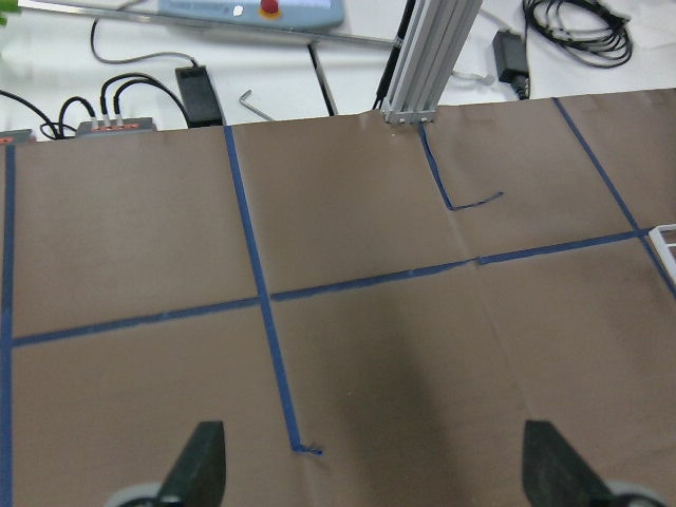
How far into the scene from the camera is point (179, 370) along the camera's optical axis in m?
0.463

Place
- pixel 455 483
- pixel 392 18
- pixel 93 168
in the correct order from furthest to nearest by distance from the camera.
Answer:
pixel 392 18 → pixel 93 168 → pixel 455 483

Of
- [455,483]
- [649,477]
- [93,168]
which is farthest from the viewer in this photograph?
[93,168]

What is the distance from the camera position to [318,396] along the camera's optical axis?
0.472m

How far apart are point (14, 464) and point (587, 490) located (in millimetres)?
459

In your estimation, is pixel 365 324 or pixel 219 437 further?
pixel 365 324

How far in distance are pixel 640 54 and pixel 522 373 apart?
2.553 ft

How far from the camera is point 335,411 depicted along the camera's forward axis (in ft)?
1.538

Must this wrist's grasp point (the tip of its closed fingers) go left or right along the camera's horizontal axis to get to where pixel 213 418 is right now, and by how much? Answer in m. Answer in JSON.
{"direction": "left", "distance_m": 0.129}

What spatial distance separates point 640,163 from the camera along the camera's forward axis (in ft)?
2.278

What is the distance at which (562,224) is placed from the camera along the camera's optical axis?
618mm

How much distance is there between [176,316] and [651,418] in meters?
0.505

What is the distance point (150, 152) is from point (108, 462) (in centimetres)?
33.2

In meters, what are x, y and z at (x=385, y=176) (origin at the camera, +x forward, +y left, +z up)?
(0.607, -0.055, 0.098)

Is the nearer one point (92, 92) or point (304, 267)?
point (304, 267)

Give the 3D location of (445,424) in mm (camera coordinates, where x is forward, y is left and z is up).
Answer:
(480, -102, -165)

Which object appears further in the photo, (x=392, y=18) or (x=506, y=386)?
(x=392, y=18)

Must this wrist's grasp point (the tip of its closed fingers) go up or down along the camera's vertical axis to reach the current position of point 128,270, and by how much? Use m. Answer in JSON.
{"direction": "up", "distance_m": 0.042}

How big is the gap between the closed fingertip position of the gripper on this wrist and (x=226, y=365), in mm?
338

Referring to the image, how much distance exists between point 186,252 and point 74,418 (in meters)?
0.185

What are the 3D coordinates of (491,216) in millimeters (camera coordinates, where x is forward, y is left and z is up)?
(606, -187, 49)

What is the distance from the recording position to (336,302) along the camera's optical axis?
1.706 ft

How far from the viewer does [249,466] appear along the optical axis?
436 millimetres

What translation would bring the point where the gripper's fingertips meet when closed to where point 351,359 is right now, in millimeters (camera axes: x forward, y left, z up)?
(334, 2, -48)

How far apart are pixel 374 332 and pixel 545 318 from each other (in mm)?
200

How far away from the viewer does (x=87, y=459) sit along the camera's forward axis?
41.7 centimetres

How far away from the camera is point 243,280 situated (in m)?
0.514
